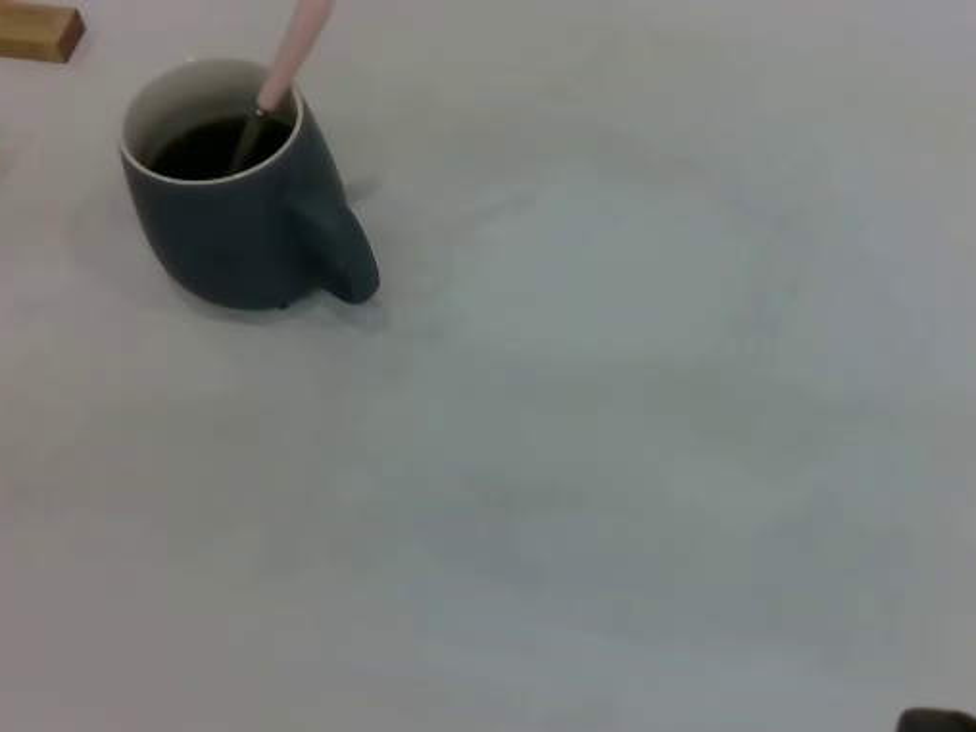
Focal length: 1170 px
Prompt: How wide does the hand have to open to take the cup at (233,231), in inches? Return JSON.
Response: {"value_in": 3.6}

Prompt: How far does the camera sit from the cup at (233,231), in inches? Return JSON.
Response: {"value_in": 20.5}

